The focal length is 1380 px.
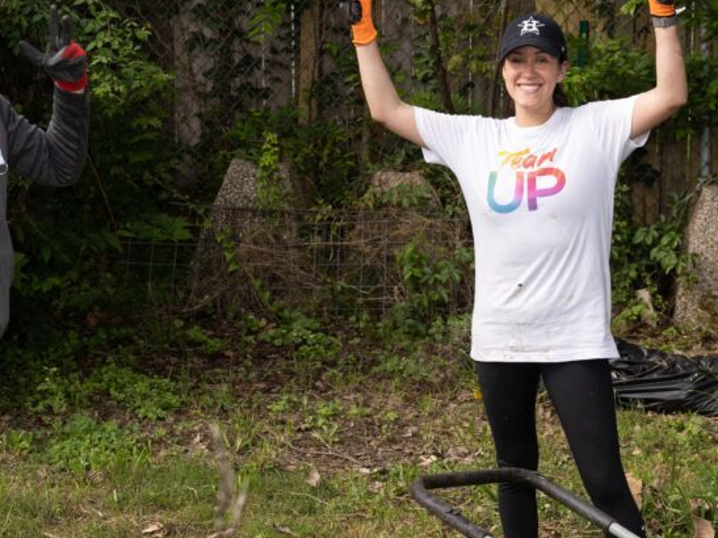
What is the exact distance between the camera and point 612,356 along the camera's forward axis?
3.89 metres

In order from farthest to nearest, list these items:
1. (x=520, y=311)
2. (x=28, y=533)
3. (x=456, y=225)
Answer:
1. (x=456, y=225)
2. (x=28, y=533)
3. (x=520, y=311)

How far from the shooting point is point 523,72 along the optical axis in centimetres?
400

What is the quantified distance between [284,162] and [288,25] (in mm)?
1117

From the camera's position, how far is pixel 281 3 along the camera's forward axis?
8.86 meters

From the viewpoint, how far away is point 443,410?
674cm

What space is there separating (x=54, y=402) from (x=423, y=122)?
10.2 feet

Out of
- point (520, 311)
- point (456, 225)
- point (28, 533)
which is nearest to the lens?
point (520, 311)

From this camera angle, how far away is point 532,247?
390 cm

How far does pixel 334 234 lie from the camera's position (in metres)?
7.94

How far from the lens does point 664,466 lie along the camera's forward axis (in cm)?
582

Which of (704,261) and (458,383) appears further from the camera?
(704,261)

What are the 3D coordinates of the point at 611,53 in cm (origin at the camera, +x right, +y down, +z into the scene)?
(149, -128, 826)

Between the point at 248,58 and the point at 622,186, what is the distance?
2524 mm

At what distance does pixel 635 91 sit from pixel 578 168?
467cm

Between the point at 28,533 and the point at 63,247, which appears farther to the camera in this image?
the point at 63,247

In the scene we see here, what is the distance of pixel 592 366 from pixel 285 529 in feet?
5.72

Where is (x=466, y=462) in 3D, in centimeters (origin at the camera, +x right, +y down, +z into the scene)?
(46, 83, 599)

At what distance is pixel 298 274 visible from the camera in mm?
7879

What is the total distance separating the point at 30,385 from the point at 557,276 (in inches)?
147

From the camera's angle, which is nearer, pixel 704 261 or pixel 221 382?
pixel 221 382

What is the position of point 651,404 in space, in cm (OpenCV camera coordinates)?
(139, 65, 664)

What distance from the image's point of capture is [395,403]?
681cm
